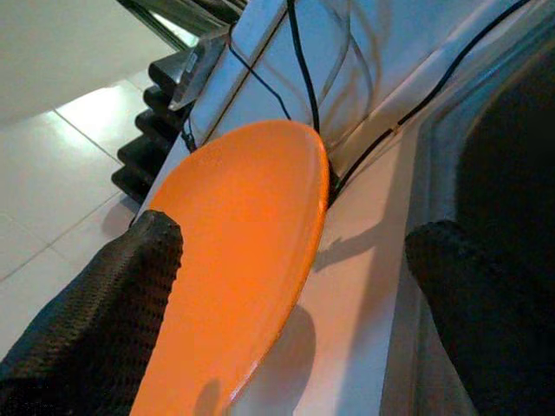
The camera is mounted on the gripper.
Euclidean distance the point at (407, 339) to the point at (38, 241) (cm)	82.1
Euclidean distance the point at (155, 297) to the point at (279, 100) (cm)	40.1
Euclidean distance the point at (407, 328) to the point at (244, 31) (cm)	37.5
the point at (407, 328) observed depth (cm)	15.4
